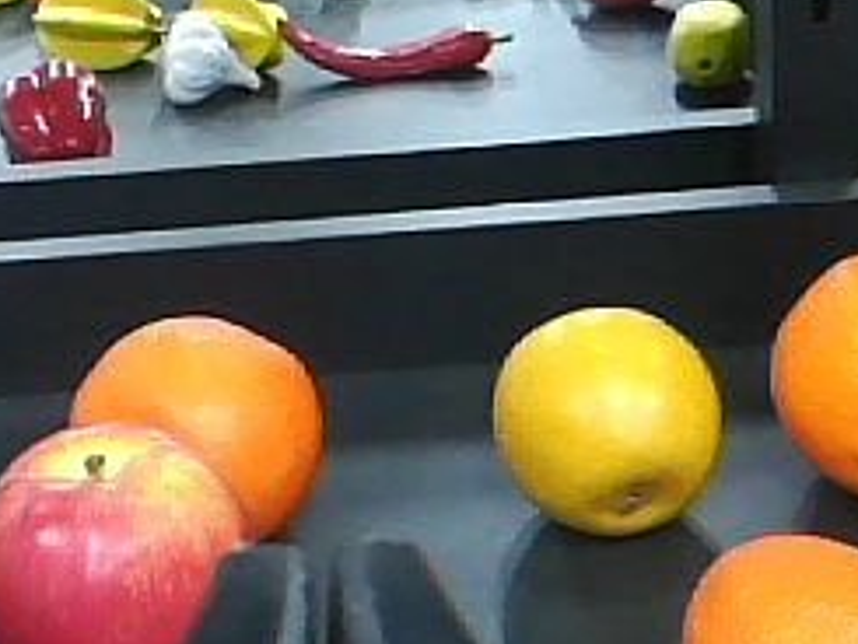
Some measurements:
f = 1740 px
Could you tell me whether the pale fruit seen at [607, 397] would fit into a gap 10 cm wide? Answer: Yes
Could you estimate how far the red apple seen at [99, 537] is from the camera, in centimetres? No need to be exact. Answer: 55 cm
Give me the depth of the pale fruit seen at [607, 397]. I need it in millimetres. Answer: 628 mm
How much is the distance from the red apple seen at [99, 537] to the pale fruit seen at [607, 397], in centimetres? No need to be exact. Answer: 19 cm
